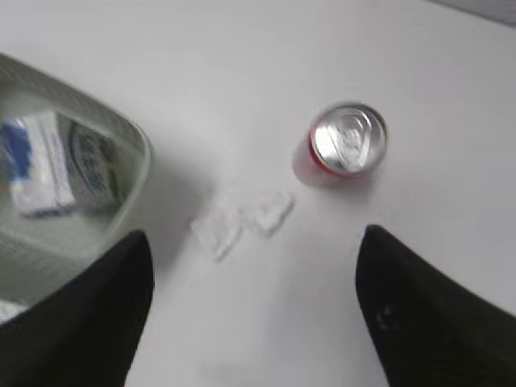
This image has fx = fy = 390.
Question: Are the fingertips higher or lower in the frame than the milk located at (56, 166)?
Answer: The fingertips are lower in the frame.

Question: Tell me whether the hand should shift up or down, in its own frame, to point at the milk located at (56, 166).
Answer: For pointing at the milk located at (56, 166), the required vertical shift in the gripper frame is down.

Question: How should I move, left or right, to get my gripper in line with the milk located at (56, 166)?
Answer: The milk located at (56, 166) lies to the gripper's left.

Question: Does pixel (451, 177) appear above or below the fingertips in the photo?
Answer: In the photo, pixel (451, 177) is above the fingertips.

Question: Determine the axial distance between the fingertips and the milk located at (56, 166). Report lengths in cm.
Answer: The approach depth from the fingertips to the milk located at (56, 166) is about 18.3 cm.

